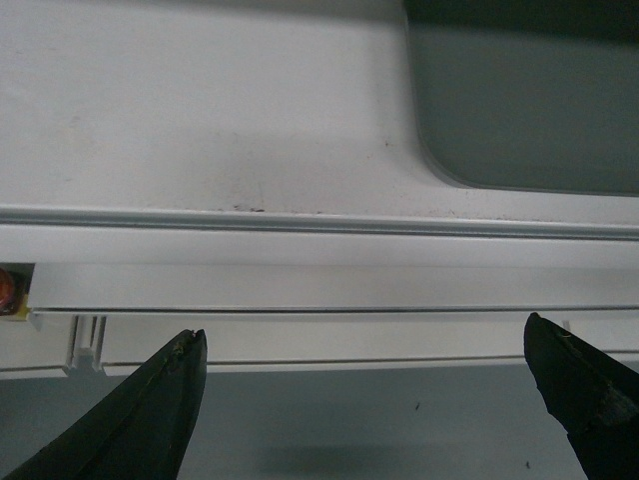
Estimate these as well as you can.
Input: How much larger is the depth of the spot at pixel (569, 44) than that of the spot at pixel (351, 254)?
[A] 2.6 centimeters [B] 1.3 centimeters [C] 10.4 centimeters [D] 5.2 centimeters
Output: D
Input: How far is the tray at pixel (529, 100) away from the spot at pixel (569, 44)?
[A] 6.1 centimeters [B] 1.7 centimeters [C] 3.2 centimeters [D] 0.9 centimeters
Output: A
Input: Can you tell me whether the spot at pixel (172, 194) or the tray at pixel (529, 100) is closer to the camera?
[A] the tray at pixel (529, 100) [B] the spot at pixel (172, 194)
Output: B
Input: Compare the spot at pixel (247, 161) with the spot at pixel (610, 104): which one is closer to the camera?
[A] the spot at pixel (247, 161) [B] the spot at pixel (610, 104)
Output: A
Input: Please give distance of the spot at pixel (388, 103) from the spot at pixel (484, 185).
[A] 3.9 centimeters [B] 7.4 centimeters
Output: B
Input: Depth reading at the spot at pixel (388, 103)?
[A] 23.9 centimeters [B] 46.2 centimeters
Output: A
